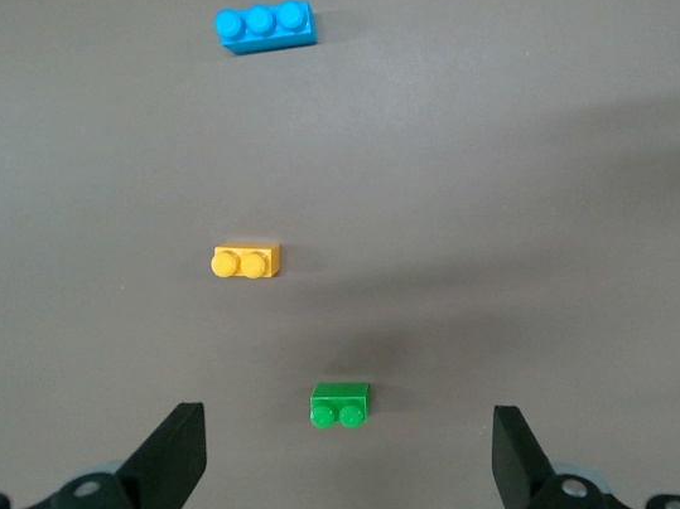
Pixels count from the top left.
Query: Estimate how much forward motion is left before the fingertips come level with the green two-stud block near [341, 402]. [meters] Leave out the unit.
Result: 0.368
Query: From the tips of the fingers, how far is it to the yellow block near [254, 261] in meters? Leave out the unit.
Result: 0.376
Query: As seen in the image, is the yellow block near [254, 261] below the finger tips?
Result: no
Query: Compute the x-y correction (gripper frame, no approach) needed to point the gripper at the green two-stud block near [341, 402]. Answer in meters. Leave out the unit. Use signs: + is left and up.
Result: (0.036, -0.161)
